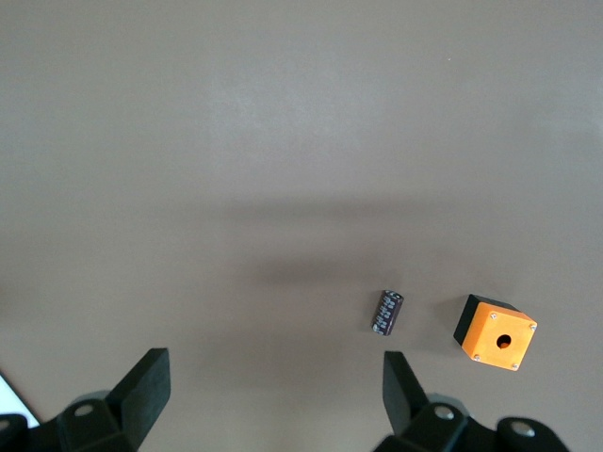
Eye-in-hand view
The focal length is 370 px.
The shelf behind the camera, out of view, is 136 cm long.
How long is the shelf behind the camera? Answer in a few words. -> 136 cm long
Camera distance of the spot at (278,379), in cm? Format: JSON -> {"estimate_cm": 58.5}
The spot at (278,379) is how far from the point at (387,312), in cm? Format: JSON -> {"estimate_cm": 20.9}
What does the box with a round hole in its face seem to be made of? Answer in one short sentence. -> It seems to be made of plastic.
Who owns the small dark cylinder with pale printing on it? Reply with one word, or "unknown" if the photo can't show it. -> Unknown
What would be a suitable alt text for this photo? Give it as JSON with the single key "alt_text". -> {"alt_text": "Two black gripper fingers above a plain grey surface with a small dark cylinder and an orange and black box on it"}
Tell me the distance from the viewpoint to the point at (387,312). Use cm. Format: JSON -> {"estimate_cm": 53.7}
